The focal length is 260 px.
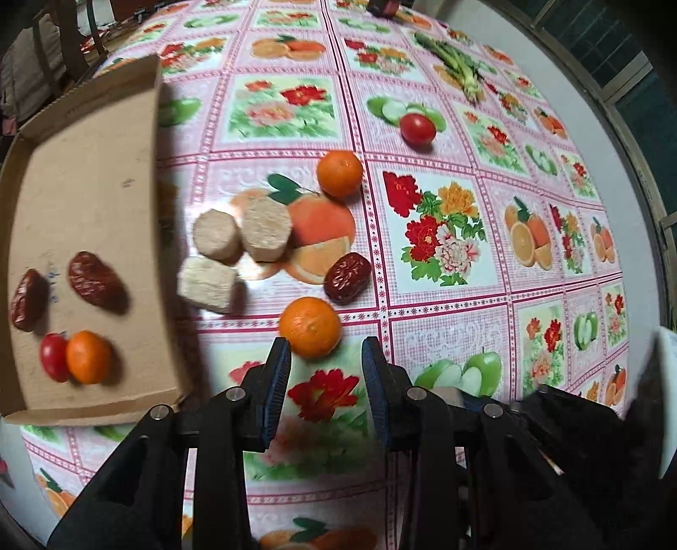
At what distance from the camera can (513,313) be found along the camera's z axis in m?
0.184

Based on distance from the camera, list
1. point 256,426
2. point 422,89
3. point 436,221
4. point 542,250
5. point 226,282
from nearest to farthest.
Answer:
1. point 256,426
2. point 226,282
3. point 436,221
4. point 542,250
5. point 422,89

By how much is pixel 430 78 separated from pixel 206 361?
0.386 metres

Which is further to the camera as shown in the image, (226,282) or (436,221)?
(436,221)

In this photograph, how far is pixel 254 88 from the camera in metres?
0.192

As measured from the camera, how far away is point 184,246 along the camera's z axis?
0.153 m

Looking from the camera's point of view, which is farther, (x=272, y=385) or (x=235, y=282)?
(x=235, y=282)

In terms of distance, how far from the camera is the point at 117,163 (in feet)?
0.487

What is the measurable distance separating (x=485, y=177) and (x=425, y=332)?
6.81 inches

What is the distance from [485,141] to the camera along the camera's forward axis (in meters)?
0.229

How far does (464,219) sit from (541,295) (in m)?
0.122

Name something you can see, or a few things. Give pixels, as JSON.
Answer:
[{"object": "cardboard tray", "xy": [85, 178]}]

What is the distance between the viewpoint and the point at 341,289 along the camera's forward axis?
5.80 inches

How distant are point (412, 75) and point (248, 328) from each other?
33.2 centimetres

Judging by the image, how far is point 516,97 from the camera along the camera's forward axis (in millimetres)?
298

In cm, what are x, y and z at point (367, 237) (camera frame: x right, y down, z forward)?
(2.8, -2.7, 17.5)

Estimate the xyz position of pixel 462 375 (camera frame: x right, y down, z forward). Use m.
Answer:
(0.102, 0.073, 0.165)

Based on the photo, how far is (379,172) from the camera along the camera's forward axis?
189 mm
